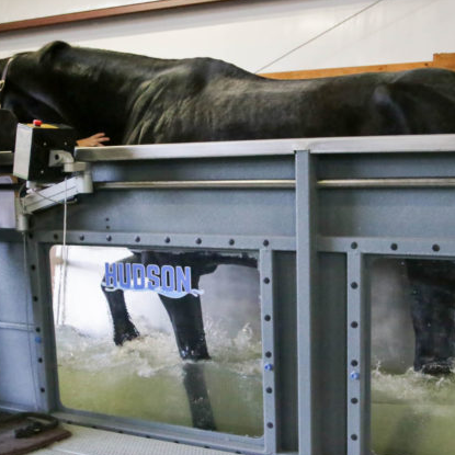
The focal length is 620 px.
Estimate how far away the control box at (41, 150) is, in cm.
209.4
